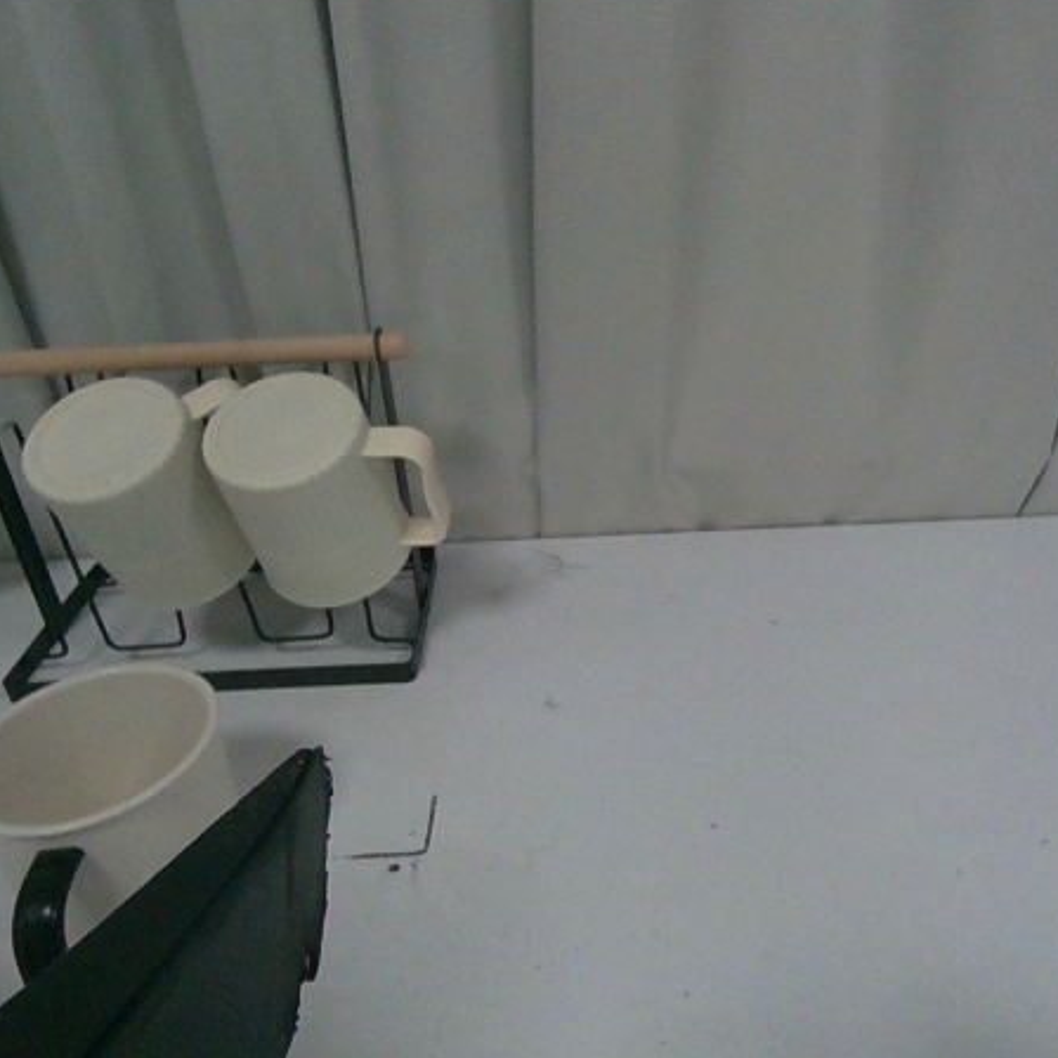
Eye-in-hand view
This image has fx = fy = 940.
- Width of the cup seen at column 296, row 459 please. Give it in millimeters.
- about 93 millimeters
